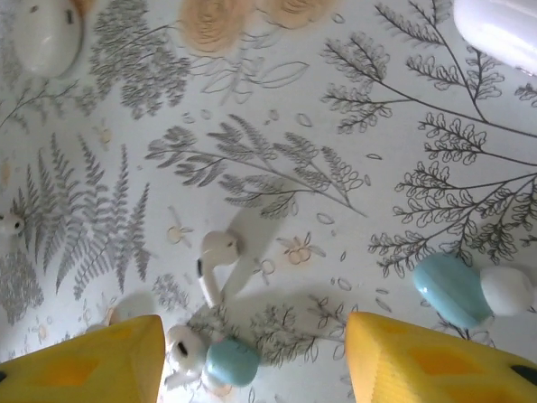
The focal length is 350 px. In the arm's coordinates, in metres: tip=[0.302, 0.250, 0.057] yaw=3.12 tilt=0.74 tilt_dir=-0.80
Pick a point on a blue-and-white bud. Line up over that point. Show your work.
Blue-and-white bud: at (469, 289)
Going straight down, the gripper lands at: (317, 299)
Offset right in the picture ≈ 0.048 m
Offset up in the picture ≈ 0.008 m
Picture right, in the arm's axes = (cos(yaw), sin(yaw)) = (cos(3.12), sin(3.12)) = (-1.000, 0.022)
Picture up, in the arm's axes = (-sin(yaw), cos(yaw)) = (-0.022, -1.000)
Move = offset right × picture right + offset up × picture up = 0.048 × (-1.000, 0.022) + 0.008 × (-0.022, -1.000) = (-0.048, -0.007) m
Goal = tip + move = (0.302, 0.250) + (-0.048, -0.007) = (0.254, 0.243) m
Length of the move = √((-0.048)² + (-0.007)²) = 0.049 m
Lined up before moving (within 0.02 m)? 0.049 ≥ 0.02, so no
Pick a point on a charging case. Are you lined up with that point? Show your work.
Charging case: at (45, 30)
Going straight down, the gripper lands at: (317, 299)
Offset right in the picture ≈ -0.145 m
Offset up in the picture ≈ 0.136 m
Picture right, in the arm's axes = (cos(yaw), sin(yaw)) = (cos(3.12), sin(3.12)) = (-1.000, 0.022)
Picture up, in the arm's axes = (-sin(yaw), cos(yaw)) = (-0.022, -1.000)
Move = offset right × picture right + offset up × picture up = -0.145 × (-1.000, 0.022) + 0.136 × (-0.022, -1.000) = (0.142, -0.139) m
Goal = tip + move = (0.302, 0.250) + (0.142, -0.139) = (0.444, 0.111) m
Length of the move = √(0.142² + (-0.139)²) = 0.199 m
Lined up (within 0.02 m)? 0.199 ≥ 0.02, so no
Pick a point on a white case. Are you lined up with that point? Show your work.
White case: at (501, 16)
Going straight down, the gripper lands at: (317, 299)
Offset right in the picture ≈ 0.058 m
Offset up in the picture ≈ 0.076 m
Picture right, in the arm's axes = (cos(yaw), sin(yaw)) = (cos(3.12), sin(3.12)) = (-1.000, 0.022)
Picture up, in the arm's axes = (-sin(yaw), cos(yaw)) = (-0.022, -1.000)
Move = offset right × picture right + offset up × picture up = 0.058 × (-1.000, 0.022) + 0.076 × (-0.022, -1.000) = (-0.060, -0.075) m
Goal = tip + move = (0.302, 0.250) + (-0.060, -0.075) = (0.242, 0.175) m
Length of the move = √((-0.060)² + (-0.075)²) = 0.096 m
Lined up (within 0.02 m)? 0.096 ≥ 0.02, so no
